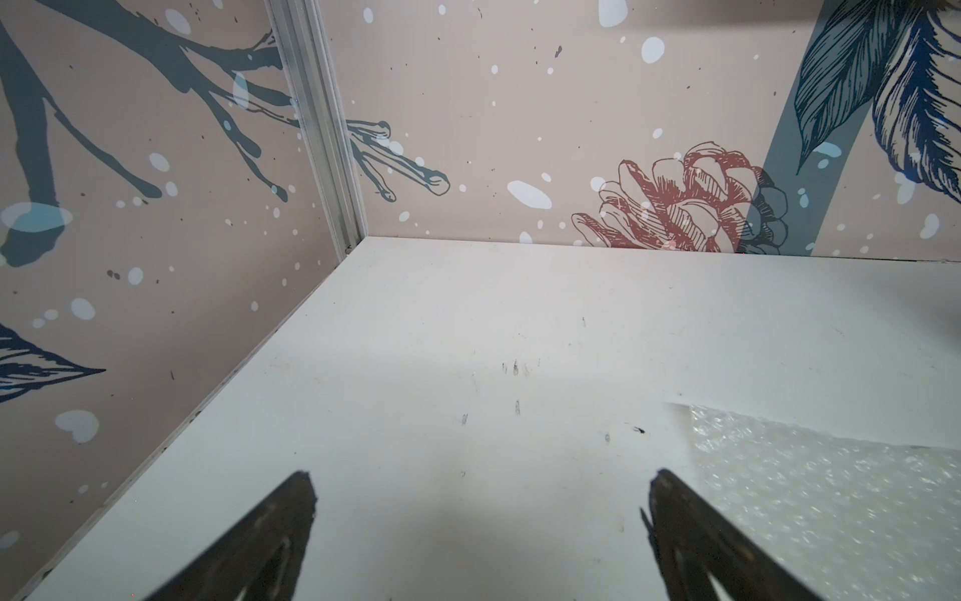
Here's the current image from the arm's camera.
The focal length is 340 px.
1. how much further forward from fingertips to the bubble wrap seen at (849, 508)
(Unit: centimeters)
5.4
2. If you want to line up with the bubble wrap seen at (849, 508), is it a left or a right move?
right
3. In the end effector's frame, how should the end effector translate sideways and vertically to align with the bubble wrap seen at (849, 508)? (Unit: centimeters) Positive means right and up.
(20.6, -9.6)
